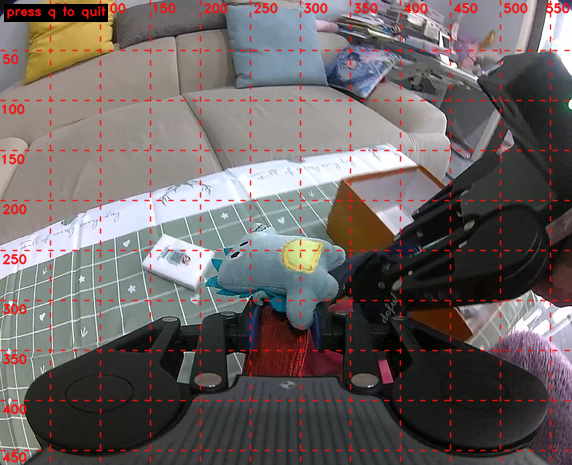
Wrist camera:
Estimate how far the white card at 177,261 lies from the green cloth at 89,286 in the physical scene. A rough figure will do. Best guess: 0.16 metres.
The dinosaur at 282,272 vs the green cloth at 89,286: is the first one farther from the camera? No
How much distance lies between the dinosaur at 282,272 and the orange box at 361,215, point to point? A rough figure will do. About 0.28 metres apart.
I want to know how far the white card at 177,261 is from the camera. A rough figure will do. That's 0.38 metres.
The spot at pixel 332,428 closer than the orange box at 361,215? Yes
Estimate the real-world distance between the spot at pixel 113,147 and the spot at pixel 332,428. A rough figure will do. The distance is about 0.79 metres.
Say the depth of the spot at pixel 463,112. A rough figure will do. Around 1.71 metres.
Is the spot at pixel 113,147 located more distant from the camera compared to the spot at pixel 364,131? No
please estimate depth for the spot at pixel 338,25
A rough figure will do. Maybe 1.18 metres.
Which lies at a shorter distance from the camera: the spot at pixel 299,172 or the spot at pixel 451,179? The spot at pixel 299,172 is closer.
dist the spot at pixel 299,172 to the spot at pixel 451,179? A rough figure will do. About 1.41 metres.
